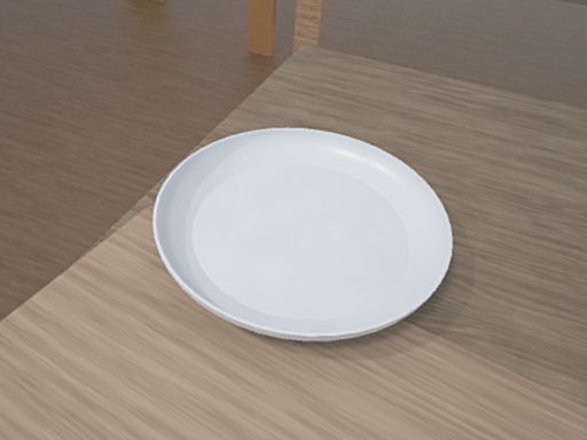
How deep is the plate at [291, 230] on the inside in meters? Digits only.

0.025

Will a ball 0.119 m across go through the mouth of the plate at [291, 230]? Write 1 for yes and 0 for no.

1

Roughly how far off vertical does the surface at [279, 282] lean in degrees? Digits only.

90

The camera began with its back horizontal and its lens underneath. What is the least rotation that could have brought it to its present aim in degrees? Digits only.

46

